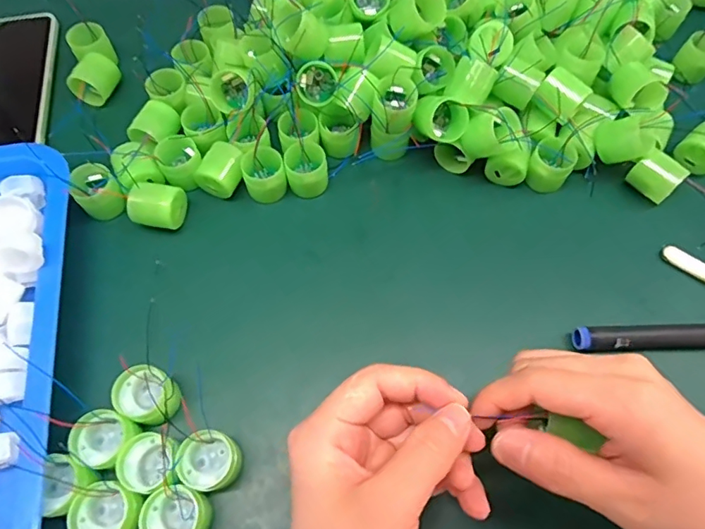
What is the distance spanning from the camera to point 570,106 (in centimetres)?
33.8

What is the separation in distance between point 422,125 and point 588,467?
0.24m

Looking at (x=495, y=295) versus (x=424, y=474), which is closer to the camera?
(x=424, y=474)

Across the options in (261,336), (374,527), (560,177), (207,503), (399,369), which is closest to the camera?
(374,527)

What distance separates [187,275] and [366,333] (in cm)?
12.7

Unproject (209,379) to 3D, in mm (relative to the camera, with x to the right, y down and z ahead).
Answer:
(-87, 70, 297)

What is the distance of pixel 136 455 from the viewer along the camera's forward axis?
0.863 feet

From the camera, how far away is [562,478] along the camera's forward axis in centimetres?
19.1

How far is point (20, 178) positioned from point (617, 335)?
0.41 m

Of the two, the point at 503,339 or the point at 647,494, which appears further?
the point at 503,339

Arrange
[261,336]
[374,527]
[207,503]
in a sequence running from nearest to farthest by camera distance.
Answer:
[374,527] → [207,503] → [261,336]

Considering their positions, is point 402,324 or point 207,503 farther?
point 402,324

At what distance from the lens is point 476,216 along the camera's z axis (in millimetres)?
356

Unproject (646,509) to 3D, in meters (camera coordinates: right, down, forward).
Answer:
(0.112, 0.093, 0.186)

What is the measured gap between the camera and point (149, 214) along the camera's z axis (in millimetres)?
326

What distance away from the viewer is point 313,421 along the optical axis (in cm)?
20.7

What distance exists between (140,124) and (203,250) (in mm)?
106

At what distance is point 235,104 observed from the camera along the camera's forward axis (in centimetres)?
35.6

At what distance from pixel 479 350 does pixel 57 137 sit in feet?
1.15

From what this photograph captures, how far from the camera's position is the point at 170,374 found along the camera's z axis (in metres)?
0.29

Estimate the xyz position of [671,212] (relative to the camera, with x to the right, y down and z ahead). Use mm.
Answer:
(227, -37, 348)

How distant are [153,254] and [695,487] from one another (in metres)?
0.32

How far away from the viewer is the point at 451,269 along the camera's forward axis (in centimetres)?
34.7
